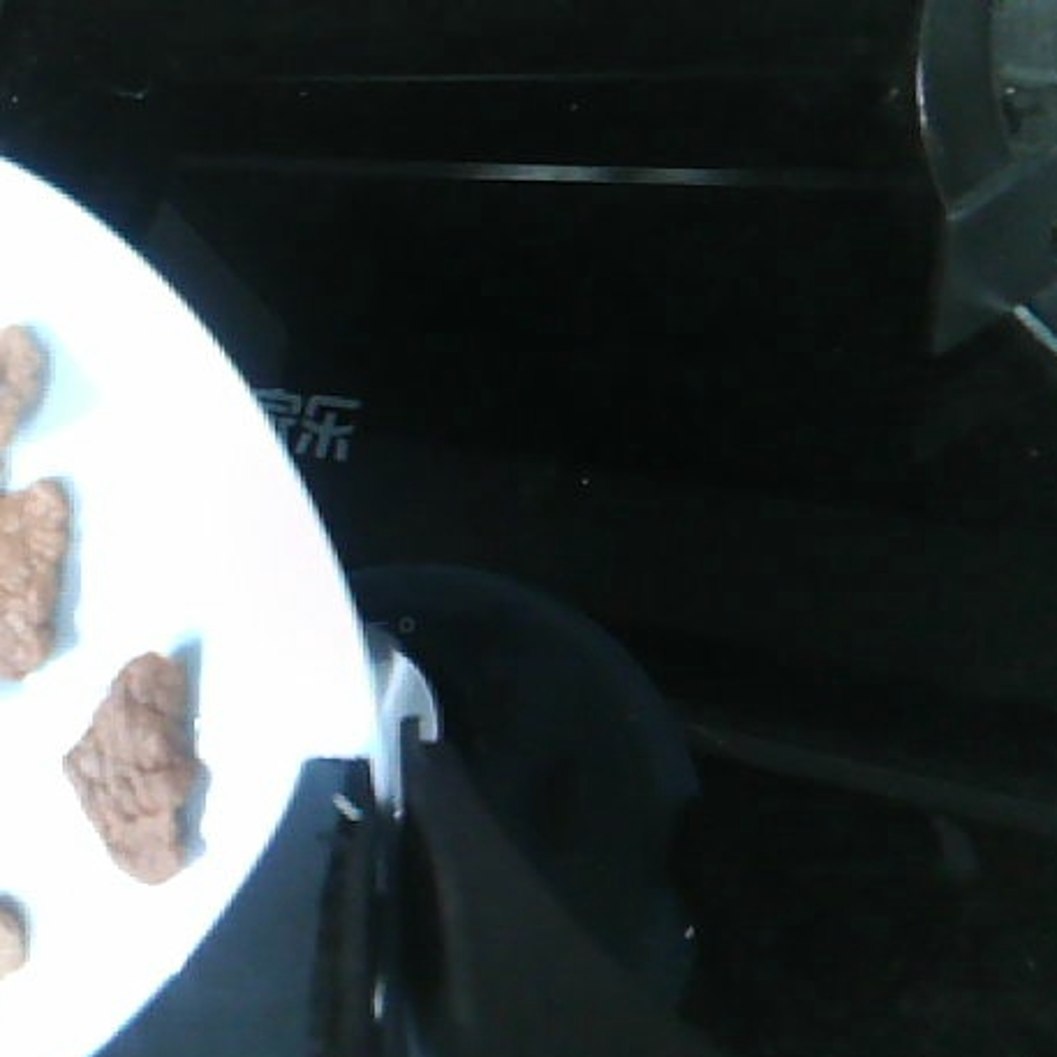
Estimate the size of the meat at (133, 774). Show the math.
True size ~ 2.5 cm
Opposite edges: (118, 674), (150, 882)
Size in pixels = sqrt((150 - 118)**2 + (882 - 674)**2) = 210 px
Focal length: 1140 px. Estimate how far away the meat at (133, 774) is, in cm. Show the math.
Depth = focal length * true size / size in pixels = 1140 * 2.5 / 210 = 13.6 cm
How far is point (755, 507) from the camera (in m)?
0.22
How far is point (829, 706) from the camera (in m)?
0.21
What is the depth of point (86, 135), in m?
0.32
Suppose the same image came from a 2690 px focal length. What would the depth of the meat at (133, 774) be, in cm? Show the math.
Depth = focal length * true size / size in pixels = 2690 * 2.5 / 210 = 32.0 cm
